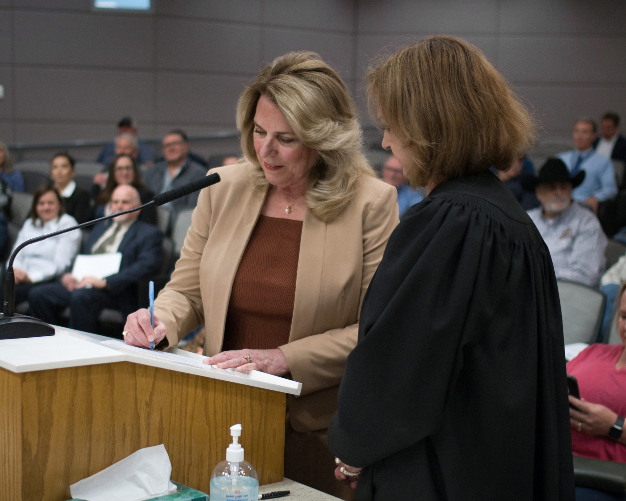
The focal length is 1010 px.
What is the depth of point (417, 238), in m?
1.666
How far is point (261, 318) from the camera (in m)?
2.259
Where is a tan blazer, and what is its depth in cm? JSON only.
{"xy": [316, 280], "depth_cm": 221.0}
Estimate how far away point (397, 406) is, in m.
1.642
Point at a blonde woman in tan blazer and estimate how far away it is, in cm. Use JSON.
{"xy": [284, 240], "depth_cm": 228.7}
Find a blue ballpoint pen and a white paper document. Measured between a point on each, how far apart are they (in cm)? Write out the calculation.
Blue ballpoint pen: at (152, 309), depth ≈ 204.9 cm
White paper document: at (96, 265), depth ≈ 481.6 cm
Difference in the image plane ≈ 70.8 cm
Depth difference = 481.6 - 204.9 = 276.7 cm
Straight-line distance = sqrt(difference in the image plane^2 + depth difference^2) = sqrt(70.8^2 + 276.7^2) = 285.6 cm
